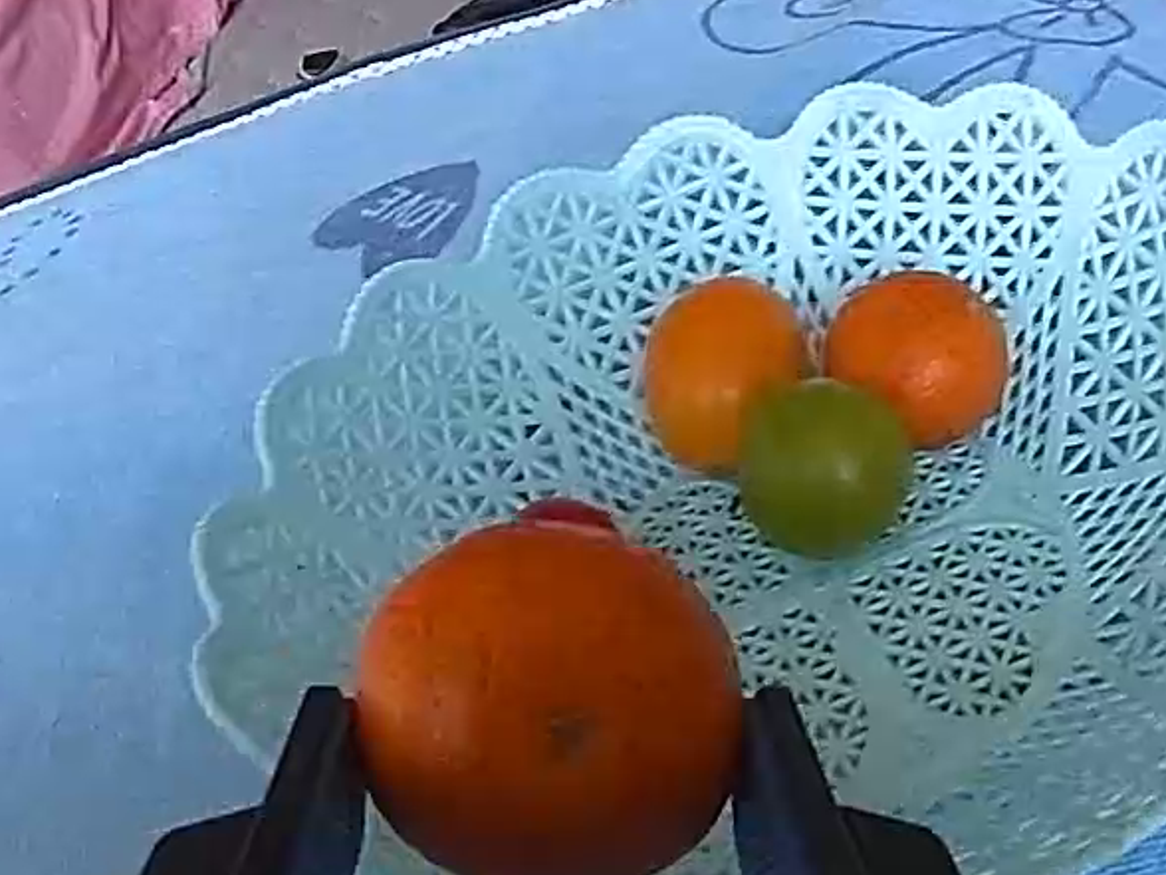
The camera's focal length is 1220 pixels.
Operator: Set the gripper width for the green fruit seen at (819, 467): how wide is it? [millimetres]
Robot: 34 millimetres
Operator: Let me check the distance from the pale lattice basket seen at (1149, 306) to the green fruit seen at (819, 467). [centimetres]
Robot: 8.1 centimetres
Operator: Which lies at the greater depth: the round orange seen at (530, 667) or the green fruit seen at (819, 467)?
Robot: the green fruit
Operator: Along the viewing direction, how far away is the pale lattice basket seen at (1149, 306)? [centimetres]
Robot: 22.9 centimetres
